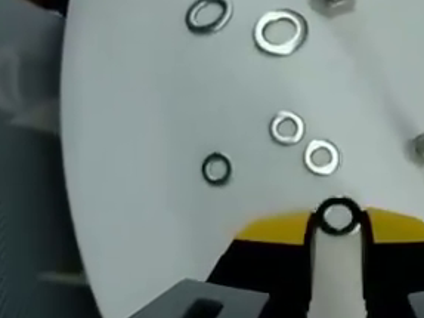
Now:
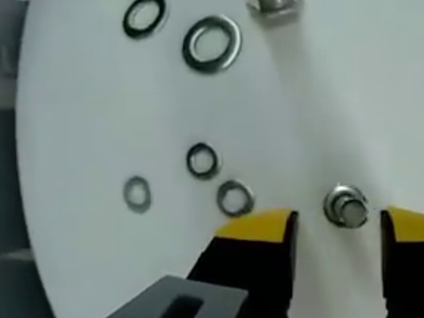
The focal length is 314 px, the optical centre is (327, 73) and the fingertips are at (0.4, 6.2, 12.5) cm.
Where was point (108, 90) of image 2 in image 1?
[175, 80]
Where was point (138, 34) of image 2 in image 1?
[201, 31]
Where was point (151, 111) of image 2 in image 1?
[225, 93]
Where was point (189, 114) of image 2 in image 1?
[266, 91]
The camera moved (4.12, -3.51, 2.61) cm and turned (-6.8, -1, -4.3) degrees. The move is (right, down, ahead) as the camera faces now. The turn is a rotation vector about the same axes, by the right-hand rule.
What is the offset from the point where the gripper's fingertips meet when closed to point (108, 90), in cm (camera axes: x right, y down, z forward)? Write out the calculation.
Match in image 1: (175, 80)
Lens distortion: too large to triangulate
Depth ≈ 16.1 cm
Right of the camera ≈ -13.6 cm
Down from the camera ≈ 1.1 cm
From the fingertips = (right, down, depth) - fingertips = (-13.6, 1.1, 16.1) - (0.4, 6.2, 12.5) = (-14.0, -5.1, 3.6) cm
Between the fingers? no
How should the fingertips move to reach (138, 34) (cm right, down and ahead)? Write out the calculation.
Match in image 1: (201, 31)
Lens distortion: too large to triangulate
Depth ≈ 17.4 cm
Right of the camera ≈ -12.1 cm
Down from the camera ≈ -2.5 cm
From the fingertips = (right, down, depth) - fingertips = (-12.1, -2.5, 17.4) - (0.4, 6.2, 12.5) = (-12.5, -8.7, 4.9) cm
Between the fingers? no
